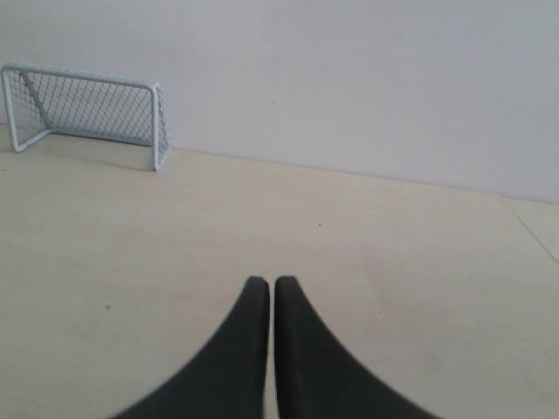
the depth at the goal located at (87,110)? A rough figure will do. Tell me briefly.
Roughly 66 cm.

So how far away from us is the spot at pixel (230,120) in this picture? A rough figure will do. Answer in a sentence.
I'd estimate 66 cm.

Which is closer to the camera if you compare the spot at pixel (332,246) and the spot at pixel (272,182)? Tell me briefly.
The spot at pixel (332,246), by the look of it.

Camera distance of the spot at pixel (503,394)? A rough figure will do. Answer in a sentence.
That's 35 cm.

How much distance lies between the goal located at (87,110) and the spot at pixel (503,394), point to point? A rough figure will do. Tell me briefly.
approx 63 cm

